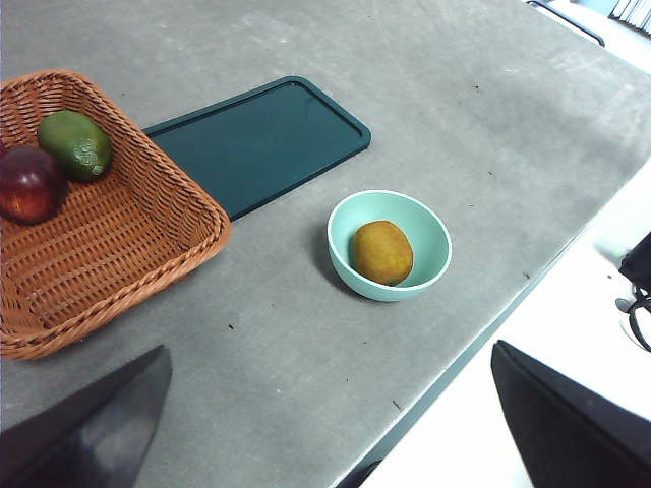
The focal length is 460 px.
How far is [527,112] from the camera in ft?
2.336

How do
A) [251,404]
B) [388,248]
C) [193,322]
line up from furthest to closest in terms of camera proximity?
[388,248], [193,322], [251,404]

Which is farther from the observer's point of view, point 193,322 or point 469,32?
point 469,32

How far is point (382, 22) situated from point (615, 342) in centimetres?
62.3

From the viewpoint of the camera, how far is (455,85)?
2.368 feet

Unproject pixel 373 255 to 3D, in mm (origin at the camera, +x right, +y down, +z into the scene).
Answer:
(38, 11, 436)

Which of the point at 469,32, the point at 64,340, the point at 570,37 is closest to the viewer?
the point at 64,340

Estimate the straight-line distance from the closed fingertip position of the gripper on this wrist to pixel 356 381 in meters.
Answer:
0.290

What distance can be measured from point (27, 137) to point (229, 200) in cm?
22.0

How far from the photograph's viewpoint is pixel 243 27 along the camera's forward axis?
719 millimetres

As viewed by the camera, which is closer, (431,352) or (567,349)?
(431,352)

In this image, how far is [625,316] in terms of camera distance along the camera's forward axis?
0.492 meters

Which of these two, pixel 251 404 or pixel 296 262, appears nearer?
pixel 251 404

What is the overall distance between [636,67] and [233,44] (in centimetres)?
74.7

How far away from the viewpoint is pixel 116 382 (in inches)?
3.91

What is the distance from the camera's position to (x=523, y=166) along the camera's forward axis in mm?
626

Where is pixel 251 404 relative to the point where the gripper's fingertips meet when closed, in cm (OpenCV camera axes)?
(-6.6, 9.9, 24.9)

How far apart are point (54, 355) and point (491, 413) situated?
1.205ft

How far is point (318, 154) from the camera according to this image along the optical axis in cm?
56.5

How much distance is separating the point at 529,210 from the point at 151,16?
60.6 centimetres

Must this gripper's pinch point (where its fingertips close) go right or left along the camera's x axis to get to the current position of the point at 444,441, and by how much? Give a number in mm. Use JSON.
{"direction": "right", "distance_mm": 91}

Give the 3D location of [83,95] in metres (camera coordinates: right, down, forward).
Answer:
(-0.258, -0.155, 0.480)

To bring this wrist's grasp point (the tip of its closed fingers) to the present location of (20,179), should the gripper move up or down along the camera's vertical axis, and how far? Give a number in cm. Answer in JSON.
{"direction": "up", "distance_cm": 8.4}

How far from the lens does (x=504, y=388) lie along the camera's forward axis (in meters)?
0.114

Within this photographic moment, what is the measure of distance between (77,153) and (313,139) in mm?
264

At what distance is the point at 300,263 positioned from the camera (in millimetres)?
466

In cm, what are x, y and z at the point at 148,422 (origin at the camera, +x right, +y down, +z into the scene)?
(-4.4, 4.2, 10.9)
